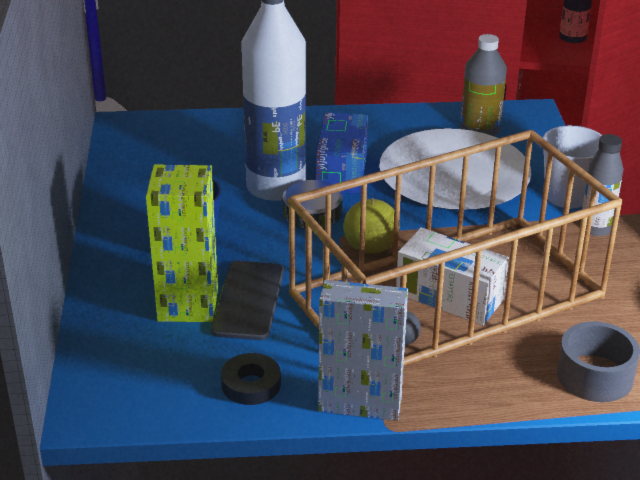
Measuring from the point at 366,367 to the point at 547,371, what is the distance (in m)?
0.25

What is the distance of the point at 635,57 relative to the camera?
7.865 feet

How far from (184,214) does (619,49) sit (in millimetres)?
1216

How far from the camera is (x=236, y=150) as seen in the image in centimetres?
188.4

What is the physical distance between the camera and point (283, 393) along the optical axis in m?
1.44

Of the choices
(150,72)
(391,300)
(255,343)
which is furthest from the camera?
(150,72)

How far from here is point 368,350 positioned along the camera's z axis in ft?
4.42

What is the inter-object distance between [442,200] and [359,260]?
20.7 centimetres

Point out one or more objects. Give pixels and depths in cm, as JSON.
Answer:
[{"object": "phone", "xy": [248, 300], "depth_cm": 156.8}]

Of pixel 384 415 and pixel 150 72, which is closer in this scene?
pixel 384 415

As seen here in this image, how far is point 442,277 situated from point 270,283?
0.27m

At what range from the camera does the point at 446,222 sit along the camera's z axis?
1.73 meters

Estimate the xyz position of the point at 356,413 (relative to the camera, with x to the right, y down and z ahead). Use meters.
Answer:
(0.042, 0.201, 1.404)

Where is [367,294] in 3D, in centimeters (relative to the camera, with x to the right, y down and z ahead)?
(5.2, 5.9, 132.2)

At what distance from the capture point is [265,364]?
145.1 cm

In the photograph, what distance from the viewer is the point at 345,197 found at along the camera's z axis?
1779 mm

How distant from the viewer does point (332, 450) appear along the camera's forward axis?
139.5 centimetres

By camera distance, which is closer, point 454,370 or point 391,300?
point 391,300
